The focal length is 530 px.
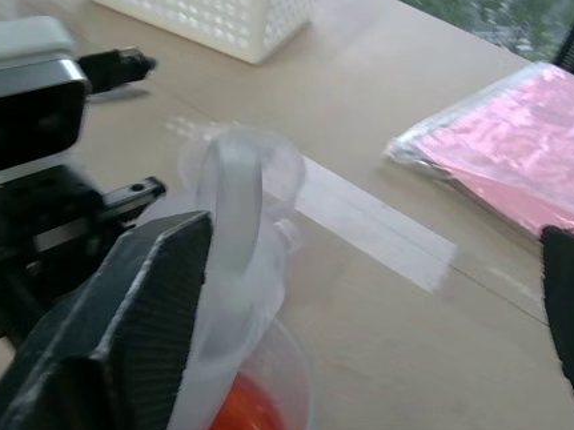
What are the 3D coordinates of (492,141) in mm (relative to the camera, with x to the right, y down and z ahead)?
(173, -62, 431)

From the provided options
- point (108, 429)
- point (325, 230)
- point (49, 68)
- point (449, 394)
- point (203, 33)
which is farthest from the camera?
point (203, 33)

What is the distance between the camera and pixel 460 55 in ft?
1.929

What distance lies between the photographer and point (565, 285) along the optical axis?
0.089 meters

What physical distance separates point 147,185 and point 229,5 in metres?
0.298

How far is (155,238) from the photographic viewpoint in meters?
0.081

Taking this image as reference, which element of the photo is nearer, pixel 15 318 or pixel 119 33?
pixel 15 318

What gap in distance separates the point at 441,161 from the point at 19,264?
32.3 centimetres

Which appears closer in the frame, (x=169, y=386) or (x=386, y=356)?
(x=169, y=386)

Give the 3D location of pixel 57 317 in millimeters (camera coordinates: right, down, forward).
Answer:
(-28, 13, 67)

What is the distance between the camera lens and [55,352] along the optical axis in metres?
0.062

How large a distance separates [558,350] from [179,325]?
0.216 ft

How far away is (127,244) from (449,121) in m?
0.423

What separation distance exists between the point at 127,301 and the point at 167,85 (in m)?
0.444

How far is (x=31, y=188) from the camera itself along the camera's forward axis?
0.685ft

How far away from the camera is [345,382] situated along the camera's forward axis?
294 millimetres

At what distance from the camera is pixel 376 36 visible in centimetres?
59.6

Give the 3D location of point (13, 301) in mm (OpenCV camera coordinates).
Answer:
(-97, 31, 192)

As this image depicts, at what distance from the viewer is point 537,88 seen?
1.688 ft

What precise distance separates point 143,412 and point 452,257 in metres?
0.329

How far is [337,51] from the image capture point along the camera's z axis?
560 mm

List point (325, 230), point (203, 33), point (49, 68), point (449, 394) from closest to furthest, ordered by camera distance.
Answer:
1. point (49, 68)
2. point (449, 394)
3. point (325, 230)
4. point (203, 33)
